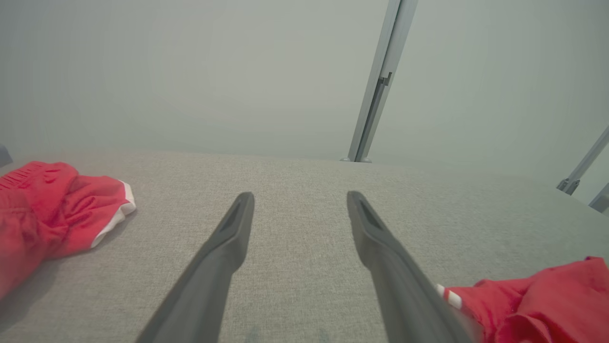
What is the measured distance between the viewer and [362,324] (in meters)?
0.17

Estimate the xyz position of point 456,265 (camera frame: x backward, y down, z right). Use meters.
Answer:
(-0.226, 0.081, 0.149)

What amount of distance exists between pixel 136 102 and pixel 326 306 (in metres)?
0.64

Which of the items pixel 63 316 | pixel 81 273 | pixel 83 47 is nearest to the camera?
pixel 63 316

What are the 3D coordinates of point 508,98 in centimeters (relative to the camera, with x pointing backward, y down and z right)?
(-70.8, -26.4, 63.6)

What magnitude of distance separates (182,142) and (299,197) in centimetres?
48.3

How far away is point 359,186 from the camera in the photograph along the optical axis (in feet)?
1.10

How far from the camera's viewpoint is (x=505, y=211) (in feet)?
1.10

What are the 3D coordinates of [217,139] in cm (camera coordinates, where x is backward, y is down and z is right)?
(-63.7, -11.9, -23.8)

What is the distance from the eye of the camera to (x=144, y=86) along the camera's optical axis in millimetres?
538

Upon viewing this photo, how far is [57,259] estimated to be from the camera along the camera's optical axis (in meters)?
0.17

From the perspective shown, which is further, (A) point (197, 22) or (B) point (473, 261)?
(A) point (197, 22)

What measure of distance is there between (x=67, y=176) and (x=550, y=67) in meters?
1.12

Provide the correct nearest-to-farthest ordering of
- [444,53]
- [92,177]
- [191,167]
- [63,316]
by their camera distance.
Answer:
1. [63,316]
2. [92,177]
3. [191,167]
4. [444,53]

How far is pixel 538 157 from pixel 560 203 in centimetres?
63.3

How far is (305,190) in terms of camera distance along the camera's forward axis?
30.6 centimetres

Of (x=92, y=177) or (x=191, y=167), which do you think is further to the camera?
(x=191, y=167)

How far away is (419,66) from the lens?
62.4 cm

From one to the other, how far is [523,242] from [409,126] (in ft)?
1.68

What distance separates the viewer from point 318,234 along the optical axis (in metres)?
0.24

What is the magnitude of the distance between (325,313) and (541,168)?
46.37 inches

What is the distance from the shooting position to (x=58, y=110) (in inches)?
20.79

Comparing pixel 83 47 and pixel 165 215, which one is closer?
pixel 165 215
